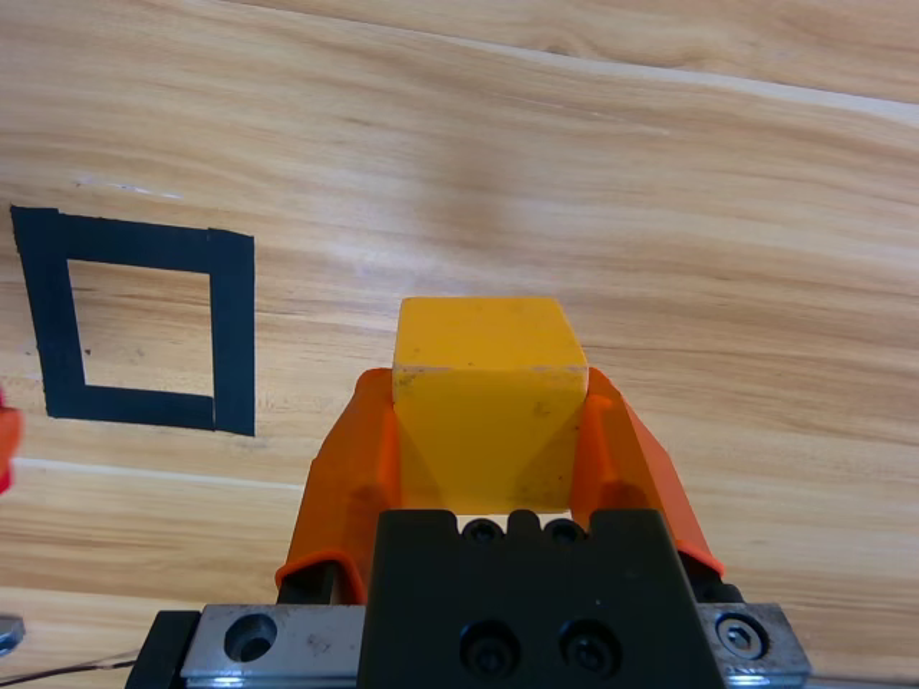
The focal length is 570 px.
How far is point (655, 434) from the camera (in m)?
0.29
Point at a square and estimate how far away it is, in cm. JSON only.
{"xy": [231, 330], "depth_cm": 26.1}
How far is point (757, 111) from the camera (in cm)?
22.8
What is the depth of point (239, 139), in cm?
22.8
